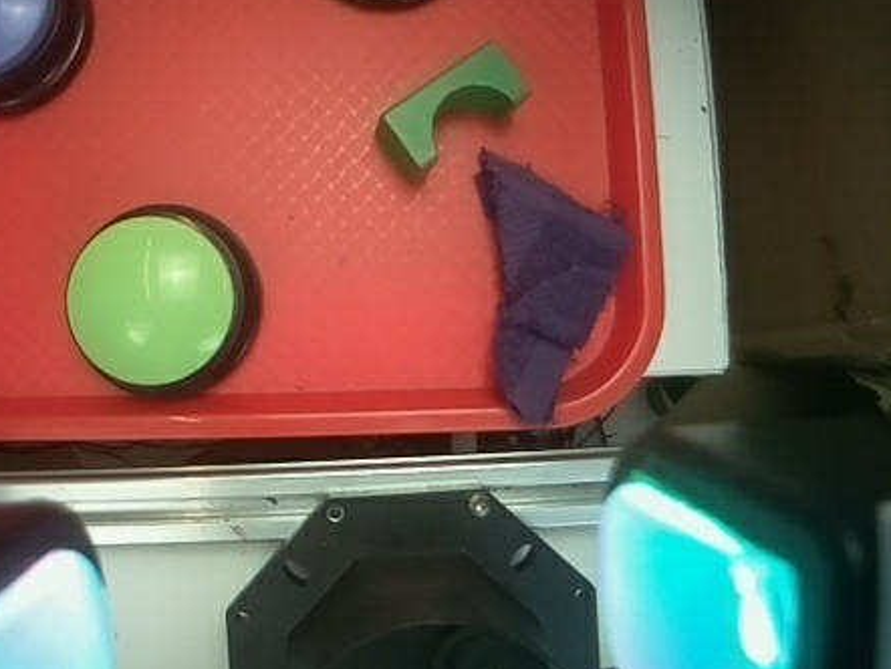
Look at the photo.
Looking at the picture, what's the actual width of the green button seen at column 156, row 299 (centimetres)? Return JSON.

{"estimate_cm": 7.8}

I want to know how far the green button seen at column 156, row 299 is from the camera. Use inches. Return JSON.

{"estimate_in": 10.7}

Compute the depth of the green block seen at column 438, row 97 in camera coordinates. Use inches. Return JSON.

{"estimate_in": 11.1}

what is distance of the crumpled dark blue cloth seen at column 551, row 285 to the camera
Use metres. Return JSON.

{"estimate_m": 0.288}

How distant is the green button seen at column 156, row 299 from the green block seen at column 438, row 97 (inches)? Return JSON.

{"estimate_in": 5.7}

